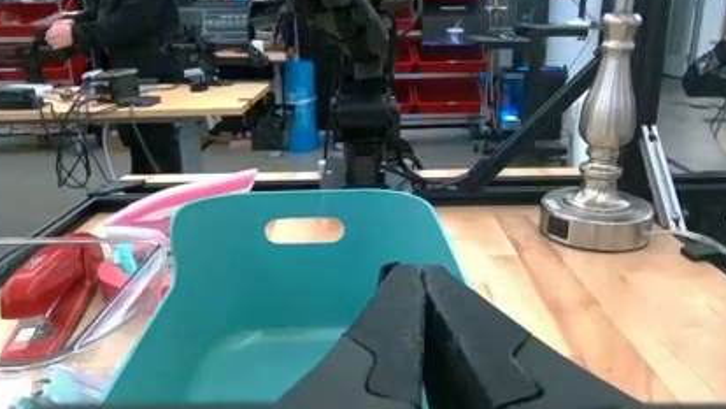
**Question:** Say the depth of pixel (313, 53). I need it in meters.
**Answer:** 4.79 m

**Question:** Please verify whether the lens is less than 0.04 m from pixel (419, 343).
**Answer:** No

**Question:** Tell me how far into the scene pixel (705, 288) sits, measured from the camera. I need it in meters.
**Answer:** 0.54 m

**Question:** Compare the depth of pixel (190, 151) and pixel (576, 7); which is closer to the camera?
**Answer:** Pixel (190, 151)

